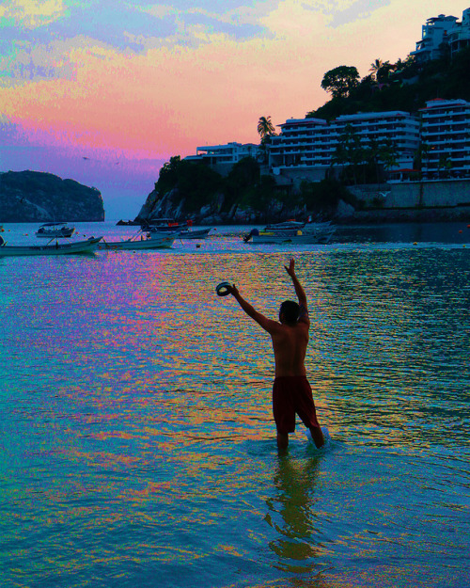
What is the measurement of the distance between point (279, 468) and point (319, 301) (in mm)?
16097

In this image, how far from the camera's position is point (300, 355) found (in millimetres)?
6934

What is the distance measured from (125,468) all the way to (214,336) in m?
8.98

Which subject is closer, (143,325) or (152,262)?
(143,325)

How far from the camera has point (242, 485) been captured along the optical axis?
22.0 feet

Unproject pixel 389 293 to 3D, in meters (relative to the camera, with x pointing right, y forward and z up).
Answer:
(6.22, 24.89, 0.04)

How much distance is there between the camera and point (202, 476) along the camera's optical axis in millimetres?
6988

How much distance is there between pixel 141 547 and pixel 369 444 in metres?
3.52

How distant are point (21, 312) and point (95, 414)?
1333 centimetres

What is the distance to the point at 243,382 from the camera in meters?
11.3

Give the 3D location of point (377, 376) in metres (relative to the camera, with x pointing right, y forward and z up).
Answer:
(2.63, 11.44, -1.53)

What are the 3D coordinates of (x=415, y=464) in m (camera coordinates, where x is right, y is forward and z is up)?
(2.09, 7.19, -1.98)

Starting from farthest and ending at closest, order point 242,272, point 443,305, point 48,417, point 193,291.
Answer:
point 242,272, point 193,291, point 443,305, point 48,417

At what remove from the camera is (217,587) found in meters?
4.79

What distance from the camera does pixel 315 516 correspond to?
235 inches

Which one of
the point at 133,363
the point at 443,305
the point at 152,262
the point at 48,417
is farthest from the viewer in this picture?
the point at 152,262

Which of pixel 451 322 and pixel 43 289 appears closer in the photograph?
pixel 451 322

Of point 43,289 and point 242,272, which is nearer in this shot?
point 43,289

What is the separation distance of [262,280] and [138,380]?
67.9 feet

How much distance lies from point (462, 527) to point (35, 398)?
722 cm

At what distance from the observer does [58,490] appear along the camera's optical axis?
21.9 ft

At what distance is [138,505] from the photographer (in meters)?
6.26

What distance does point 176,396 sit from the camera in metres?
10.4
